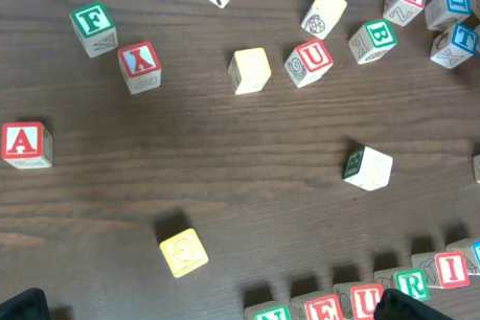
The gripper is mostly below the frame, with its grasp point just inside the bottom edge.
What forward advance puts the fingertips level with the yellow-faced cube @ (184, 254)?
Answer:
148 millimeters.
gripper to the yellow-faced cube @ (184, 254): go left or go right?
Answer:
The yellow-faced cube @ (184, 254)? left.
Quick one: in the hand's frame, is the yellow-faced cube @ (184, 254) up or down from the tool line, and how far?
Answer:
Move the gripper 93 millimeters down.
